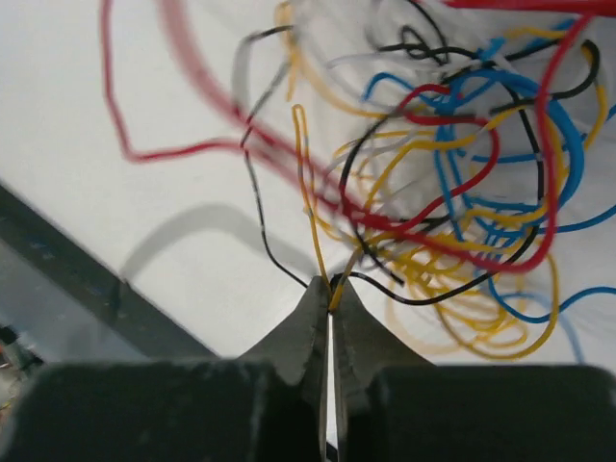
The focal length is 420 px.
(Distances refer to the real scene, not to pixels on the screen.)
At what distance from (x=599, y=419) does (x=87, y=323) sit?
0.560 metres

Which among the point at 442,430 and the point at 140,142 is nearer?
the point at 442,430

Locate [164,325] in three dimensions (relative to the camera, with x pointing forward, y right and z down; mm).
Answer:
(379, -128, 85)

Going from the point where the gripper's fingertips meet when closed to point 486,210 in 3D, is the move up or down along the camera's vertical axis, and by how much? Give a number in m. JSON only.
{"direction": "up", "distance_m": 0.027}

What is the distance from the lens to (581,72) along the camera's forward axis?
0.109 meters

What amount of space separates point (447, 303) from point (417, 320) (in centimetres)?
2.3

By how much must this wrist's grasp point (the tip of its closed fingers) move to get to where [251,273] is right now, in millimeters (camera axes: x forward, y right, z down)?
(104, -42, 7)

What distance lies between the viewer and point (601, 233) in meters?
0.130

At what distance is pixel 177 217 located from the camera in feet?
0.850

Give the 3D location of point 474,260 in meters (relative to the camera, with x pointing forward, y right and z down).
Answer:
(0.154, 0.064, 0.011)

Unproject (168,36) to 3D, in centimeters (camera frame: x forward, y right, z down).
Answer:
(17.9, -5.8, -8.2)

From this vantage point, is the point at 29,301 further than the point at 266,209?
Yes

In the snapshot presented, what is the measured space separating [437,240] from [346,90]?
2.67 inches

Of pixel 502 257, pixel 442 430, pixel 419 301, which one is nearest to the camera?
pixel 442 430

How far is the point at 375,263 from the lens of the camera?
190mm

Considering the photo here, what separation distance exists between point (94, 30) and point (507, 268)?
21.1cm

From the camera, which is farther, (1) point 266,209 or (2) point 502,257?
(1) point 266,209

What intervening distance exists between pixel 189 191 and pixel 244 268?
56 millimetres

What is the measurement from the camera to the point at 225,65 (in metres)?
0.172

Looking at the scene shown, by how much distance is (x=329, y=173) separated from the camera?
0.177m

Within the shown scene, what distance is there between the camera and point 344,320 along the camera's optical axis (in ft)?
0.328

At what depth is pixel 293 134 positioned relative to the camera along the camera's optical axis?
0.175 meters

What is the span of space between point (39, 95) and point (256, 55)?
172 mm

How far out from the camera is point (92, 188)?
0.294 metres

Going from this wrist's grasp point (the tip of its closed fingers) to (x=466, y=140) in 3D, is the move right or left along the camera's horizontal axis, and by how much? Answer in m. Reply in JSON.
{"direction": "right", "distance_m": 0.045}

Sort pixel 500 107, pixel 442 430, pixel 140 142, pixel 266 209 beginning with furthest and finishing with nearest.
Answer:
pixel 140 142, pixel 266 209, pixel 500 107, pixel 442 430

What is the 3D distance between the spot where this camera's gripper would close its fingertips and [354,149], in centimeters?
5.4
